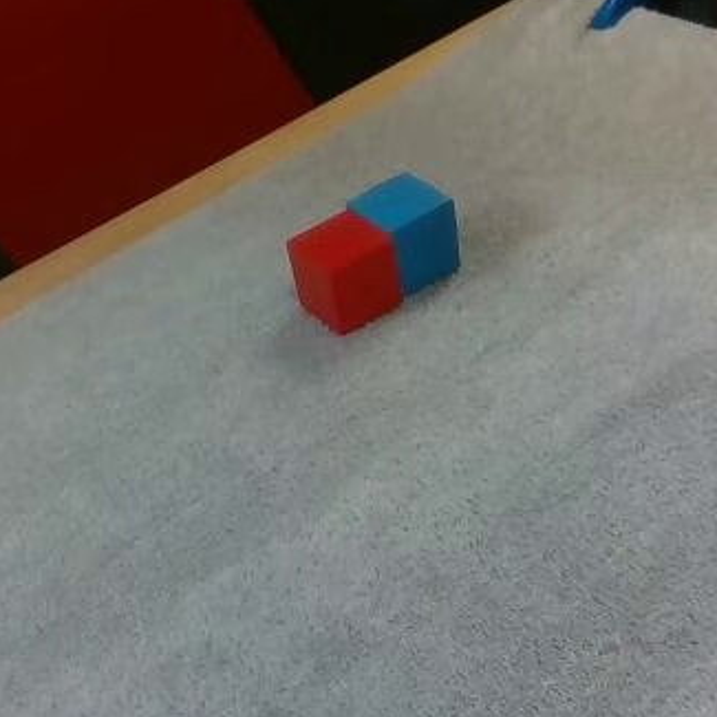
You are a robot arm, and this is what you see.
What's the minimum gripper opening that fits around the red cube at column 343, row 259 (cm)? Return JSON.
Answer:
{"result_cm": 5.4}
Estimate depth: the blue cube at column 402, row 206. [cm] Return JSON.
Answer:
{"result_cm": 67.1}
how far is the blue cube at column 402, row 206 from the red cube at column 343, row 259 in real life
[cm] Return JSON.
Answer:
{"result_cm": 4.8}
